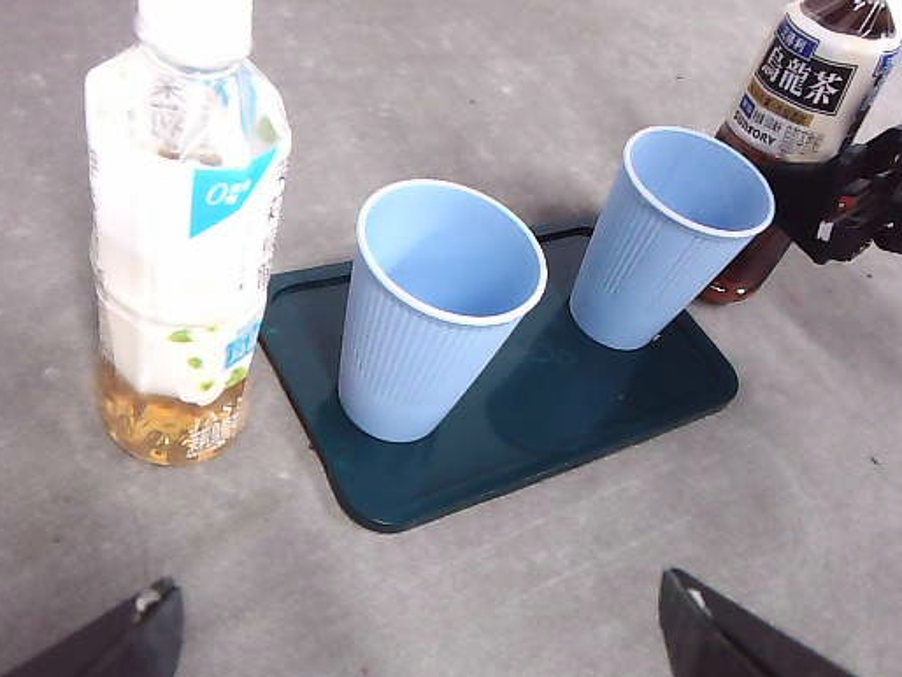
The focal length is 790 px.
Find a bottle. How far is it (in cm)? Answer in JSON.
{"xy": [186, 123], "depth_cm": 23.7}
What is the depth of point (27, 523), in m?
0.332
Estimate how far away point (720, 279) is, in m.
0.516
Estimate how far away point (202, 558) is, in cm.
34.3
